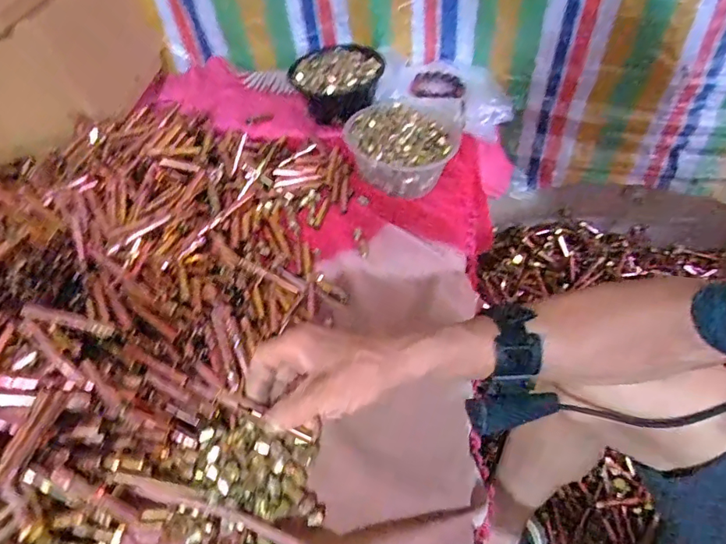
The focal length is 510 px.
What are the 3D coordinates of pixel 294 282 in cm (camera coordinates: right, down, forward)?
(-8.7, 1.3, 64.3)

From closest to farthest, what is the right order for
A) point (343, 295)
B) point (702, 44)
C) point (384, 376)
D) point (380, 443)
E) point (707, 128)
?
1. point (384, 376)
2. point (380, 443)
3. point (343, 295)
4. point (702, 44)
5. point (707, 128)

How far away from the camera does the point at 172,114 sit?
2.406 feet

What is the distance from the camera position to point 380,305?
63.5 cm

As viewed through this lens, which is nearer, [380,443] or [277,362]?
[277,362]

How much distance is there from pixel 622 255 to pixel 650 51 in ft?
1.408

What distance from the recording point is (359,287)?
0.631m

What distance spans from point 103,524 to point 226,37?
2.789 feet

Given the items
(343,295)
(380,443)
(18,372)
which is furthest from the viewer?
(343,295)

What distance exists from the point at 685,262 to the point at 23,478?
4.450ft

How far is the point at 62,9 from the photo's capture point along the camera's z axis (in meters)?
0.814

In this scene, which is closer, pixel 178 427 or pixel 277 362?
pixel 277 362

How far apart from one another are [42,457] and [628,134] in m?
1.160

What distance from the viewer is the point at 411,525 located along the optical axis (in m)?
0.444

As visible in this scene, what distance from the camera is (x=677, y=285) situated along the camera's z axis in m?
0.409

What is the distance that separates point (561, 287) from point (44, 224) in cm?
97.6

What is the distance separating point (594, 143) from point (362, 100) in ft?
1.797

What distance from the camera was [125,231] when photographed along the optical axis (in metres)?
0.616

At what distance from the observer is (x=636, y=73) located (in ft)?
3.269

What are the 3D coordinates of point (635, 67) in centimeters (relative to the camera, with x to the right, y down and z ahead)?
(51.4, -38.7, 98.5)

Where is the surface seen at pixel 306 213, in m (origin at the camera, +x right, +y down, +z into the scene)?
(-0.084, -0.087, 0.755)

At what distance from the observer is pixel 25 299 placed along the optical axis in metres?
0.482

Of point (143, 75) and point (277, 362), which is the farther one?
point (143, 75)
